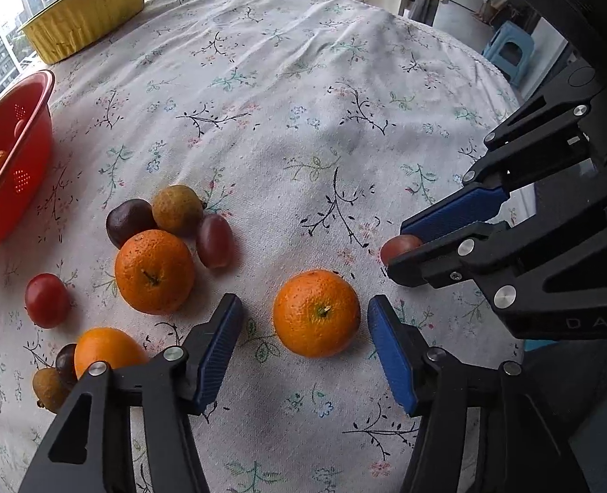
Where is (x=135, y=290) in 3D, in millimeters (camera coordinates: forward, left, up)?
(99, 71, -20)

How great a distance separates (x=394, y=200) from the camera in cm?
15.6

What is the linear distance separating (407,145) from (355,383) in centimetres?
15.4

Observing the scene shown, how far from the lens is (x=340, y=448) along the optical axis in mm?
108

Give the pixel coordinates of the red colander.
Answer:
[13, 170]

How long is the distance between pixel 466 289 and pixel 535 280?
10.0 cm

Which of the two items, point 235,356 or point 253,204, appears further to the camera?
point 253,204

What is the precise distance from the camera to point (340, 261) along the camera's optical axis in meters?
0.140

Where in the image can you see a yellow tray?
[88, 11]

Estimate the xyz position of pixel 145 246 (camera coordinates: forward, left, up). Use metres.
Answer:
(0.102, 0.067, -0.001)

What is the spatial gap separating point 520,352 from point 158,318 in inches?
8.31

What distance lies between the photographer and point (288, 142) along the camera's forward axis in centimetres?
15.8

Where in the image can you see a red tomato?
(47, 300)

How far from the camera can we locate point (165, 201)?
0.122 meters

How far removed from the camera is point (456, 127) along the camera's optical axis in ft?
0.608

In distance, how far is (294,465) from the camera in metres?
0.103

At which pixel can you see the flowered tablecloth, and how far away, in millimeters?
(295, 95), 177 millimeters

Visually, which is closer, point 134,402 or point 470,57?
point 134,402

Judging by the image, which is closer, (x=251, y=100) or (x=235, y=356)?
(x=235, y=356)

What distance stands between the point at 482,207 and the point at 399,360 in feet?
0.243

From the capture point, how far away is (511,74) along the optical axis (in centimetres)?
136.1
